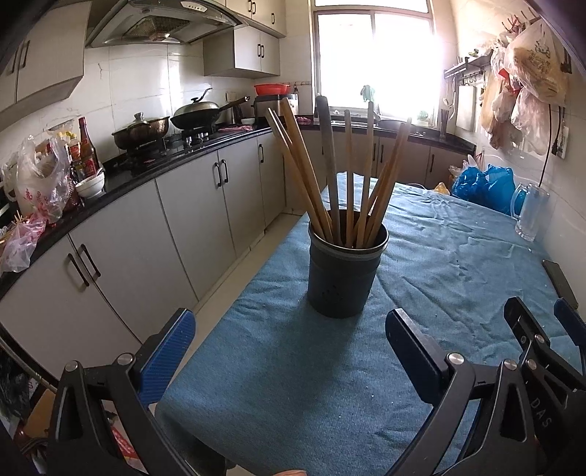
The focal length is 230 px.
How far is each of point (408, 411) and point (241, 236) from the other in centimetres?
134.2

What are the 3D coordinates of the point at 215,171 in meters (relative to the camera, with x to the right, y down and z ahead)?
(-0.372, -0.364, 1.029)

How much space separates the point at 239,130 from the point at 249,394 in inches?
56.34

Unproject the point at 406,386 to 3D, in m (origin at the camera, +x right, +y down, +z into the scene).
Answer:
(0.114, 0.140, 0.168)

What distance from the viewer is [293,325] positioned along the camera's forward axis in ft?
0.784

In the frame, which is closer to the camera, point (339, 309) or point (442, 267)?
point (339, 309)

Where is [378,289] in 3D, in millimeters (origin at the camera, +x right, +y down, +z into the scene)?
(118, 60, 283)

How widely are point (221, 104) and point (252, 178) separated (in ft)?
2.868

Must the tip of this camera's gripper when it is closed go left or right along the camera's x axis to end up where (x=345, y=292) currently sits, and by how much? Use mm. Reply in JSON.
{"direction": "right", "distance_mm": 56}

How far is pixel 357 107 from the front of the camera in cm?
178.9

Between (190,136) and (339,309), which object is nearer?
(339,309)

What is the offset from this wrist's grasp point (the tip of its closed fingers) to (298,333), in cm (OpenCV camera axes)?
(0.8, 6.1, 10.1)

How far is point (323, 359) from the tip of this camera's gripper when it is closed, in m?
0.114

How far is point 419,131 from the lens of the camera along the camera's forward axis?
142.5cm

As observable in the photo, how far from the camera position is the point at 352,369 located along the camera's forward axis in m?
0.192

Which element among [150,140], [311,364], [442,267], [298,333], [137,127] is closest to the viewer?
[311,364]

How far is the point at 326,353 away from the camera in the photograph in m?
0.210

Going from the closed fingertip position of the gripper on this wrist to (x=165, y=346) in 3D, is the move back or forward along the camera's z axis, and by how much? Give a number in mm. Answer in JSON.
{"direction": "back", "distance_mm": 55}

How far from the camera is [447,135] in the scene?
1417 mm

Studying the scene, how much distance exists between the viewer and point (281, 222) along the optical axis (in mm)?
1845

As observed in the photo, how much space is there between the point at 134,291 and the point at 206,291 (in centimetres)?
48.4

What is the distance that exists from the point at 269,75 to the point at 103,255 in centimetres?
202.6

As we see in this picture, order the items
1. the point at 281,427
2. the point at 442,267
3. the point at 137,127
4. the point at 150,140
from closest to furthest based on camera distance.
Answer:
1. the point at 281,427
2. the point at 442,267
3. the point at 137,127
4. the point at 150,140

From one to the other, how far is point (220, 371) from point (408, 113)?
2.249 m

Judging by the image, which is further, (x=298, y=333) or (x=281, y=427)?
(x=298, y=333)

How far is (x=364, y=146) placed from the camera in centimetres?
140.5

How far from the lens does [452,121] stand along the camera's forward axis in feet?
4.342
